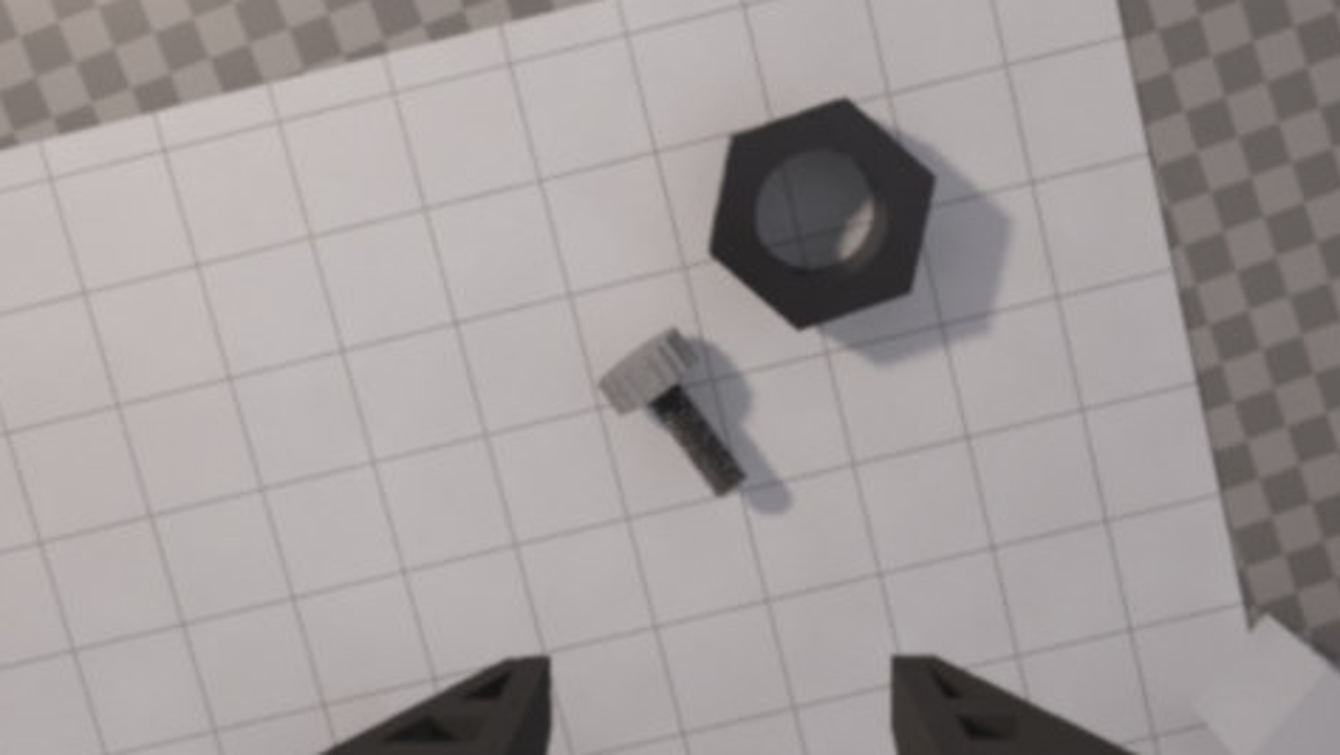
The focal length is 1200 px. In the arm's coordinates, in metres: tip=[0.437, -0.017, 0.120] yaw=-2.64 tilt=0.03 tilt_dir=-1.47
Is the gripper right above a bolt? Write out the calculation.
Bolt: at (679, 414)
Spot straight below the gripper: (709, 380)
Error right in the picture ≈ -0.006 m
Error up in the picture ≈ -0.004 m
Picture right, in the arm's axes = (cos(yaw), sin(yaw)) = (cos(-2.64), sin(-2.64)) = (-0.877, -0.481)
Picture up, in the arm's axes = (-sin(yaw), cos(yaw)) = (0.481, -0.877)
Move = error right × picture right + error up × picture up = -0.006 × (-0.877, -0.481) + (-0.004) × (0.481, -0.877) = (0.003, 0.006) m
Goal = tip + move = (0.437, -0.017) + (0.003, 0.006) = (0.440, -0.011) m
Length of the move = √(0.003² + 0.006²) = 0.007 m
Lined up (within 0.02 m)? 0.007 < 0.02, so yes
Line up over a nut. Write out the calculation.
Nut: at (869, 261)
Spot straight below the gripper: (709, 380)
Error right in the picture ≈ 0.030 m
Error up in the picture ≈ 0.026 m
Picture right, in the arm's axes = (cos(yaw), sin(yaw)) = (cos(-2.64), sin(-2.64)) = (-0.877, -0.481)
Picture up, in the arm's axes = (-sin(yaw), cos(yaw)) = (0.481, -0.877)
Move = error right × picture right + error up × picture up = 0.030 × (-0.877, -0.481) + 0.026 × (0.481, -0.877) = (-0.014, -0.037) m
Goal = tip + move = (0.437, -0.017) + (-0.014, -0.037) = (0.423, -0.054) m
Length of the move = √((-0.014)² + (-0.037)²) = 0.040 m
Already lined up (within 0.02 m)? 0.040 ≥ 0.02, so no
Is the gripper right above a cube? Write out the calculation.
Cube: at (1307, 728)
Spot straight below the gripper: (709, 380)
Error right in the picture ≈ 0.112 m
Error up in the picture ≈ -0.062 m
Picture right, in the arm's axes = (cos(yaw), sin(yaw)) = (cos(-2.64), sin(-2.64)) = (-0.877, -0.481)
Picture up, in the arm's axes = (-sin(yaw), cos(yaw)) = (0.481, -0.877)
Move = error right × picture right + error up × picture up = 0.112 × (-0.877, -0.481) + (-0.062) × (0.481, -0.877) = (-0.128, 0.001) m
Goal = tip + move = (0.437, -0.017) + (-0.128, 0.001) = (0.309, -0.016) m
Length of the move = √((-0.128)² + 0.001²) = 0.128 m
Lined up (within 0.02 m)? 0.128 ≥ 0.02, so no
